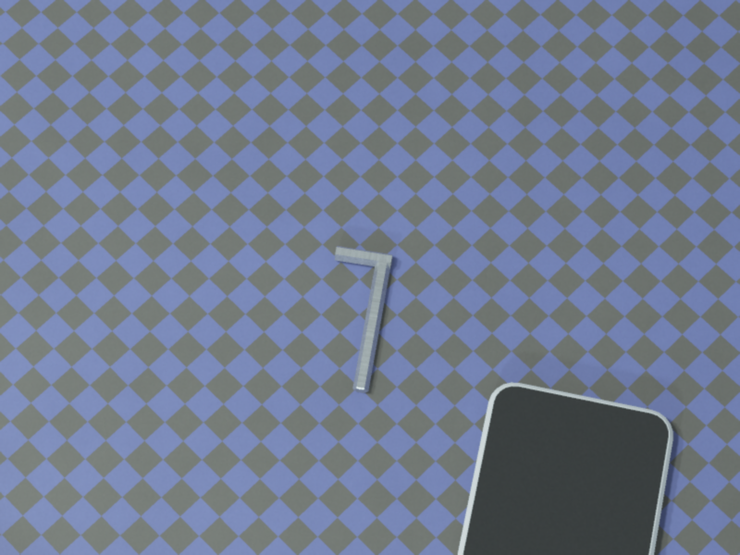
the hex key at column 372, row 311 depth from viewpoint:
33.1 inches
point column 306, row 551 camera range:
31.8 inches
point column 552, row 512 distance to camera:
31.7 inches
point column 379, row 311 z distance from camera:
33.1 inches
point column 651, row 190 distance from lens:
34.1 inches
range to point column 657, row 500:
31.8 inches
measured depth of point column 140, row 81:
34.9 inches
